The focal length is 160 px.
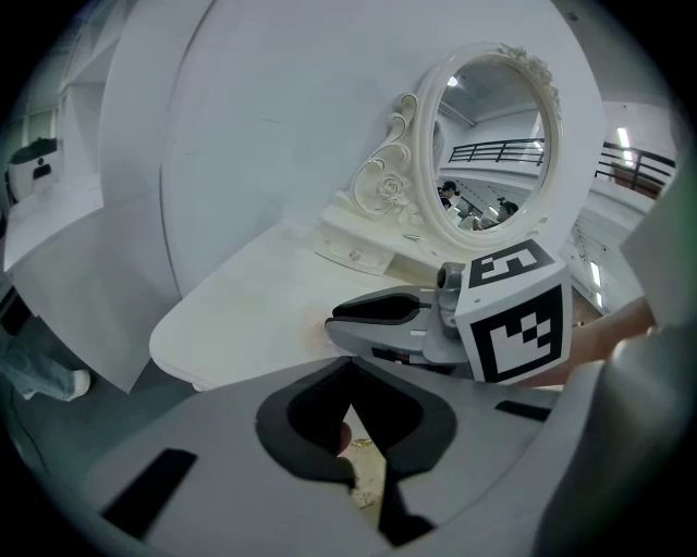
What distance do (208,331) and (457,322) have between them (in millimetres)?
227

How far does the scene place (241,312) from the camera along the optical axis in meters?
0.183

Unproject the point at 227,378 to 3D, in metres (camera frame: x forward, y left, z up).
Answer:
(0.122, 0.117, -0.097)

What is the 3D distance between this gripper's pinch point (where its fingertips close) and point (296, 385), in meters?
0.053

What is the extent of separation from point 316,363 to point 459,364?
0.089 meters

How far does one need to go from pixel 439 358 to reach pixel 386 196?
377 millimetres

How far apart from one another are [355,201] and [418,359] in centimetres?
38.0

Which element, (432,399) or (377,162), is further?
(377,162)

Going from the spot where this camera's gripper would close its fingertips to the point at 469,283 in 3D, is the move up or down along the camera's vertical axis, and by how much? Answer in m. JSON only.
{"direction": "up", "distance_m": 0.050}

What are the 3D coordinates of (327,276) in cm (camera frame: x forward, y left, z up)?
(31.1, 4.1, 0.1)

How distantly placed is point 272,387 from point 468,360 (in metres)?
0.104

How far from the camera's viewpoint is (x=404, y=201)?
0.391 meters

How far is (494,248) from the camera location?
16.86 inches

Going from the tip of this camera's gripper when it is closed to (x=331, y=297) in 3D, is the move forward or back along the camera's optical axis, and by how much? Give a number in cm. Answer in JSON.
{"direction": "forward", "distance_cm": 16.1}

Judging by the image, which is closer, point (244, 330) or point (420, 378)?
point (420, 378)

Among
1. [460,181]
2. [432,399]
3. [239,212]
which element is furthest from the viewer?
[460,181]

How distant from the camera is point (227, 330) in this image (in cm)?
15.9

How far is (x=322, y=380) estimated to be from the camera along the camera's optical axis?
0.246ft

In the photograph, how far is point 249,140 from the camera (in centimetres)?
33.4

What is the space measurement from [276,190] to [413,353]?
500 millimetres

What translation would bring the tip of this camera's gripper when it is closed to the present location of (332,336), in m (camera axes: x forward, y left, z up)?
(0.041, 0.023, -0.003)

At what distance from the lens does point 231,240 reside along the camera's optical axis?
50.0 cm

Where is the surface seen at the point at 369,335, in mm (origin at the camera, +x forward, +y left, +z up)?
(125, -17, -46)

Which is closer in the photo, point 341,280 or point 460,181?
point 341,280

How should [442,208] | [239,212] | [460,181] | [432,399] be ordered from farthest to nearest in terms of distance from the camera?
[460,181]
[239,212]
[442,208]
[432,399]

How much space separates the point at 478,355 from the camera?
69 millimetres

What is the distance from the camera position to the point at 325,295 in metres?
0.269
